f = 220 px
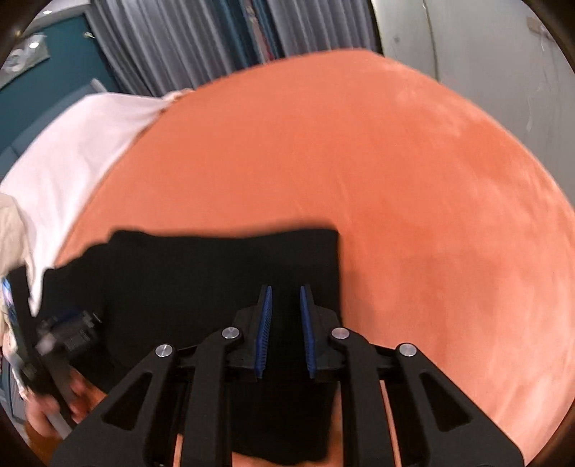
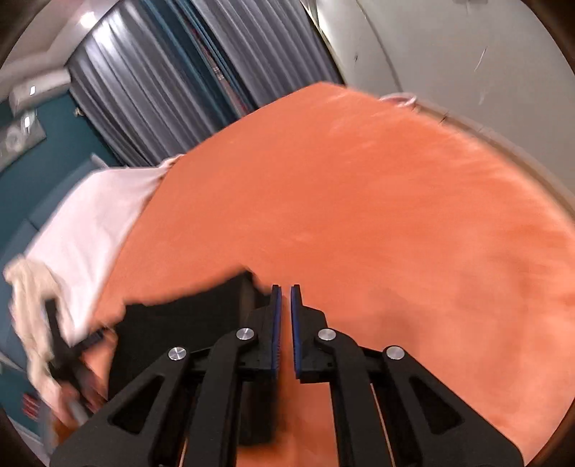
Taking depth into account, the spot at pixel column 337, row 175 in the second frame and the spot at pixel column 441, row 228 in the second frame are 18.9 centimetres apart.
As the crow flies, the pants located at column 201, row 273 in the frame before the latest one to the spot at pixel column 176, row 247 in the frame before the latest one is 6.3 centimetres.
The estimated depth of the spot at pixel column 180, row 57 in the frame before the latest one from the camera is 128.1 centimetres.
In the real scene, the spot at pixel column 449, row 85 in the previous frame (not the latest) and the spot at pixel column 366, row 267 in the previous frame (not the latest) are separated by 199.5 centimetres, point to point.
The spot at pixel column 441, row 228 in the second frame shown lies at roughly 19.3 centimetres from the camera.
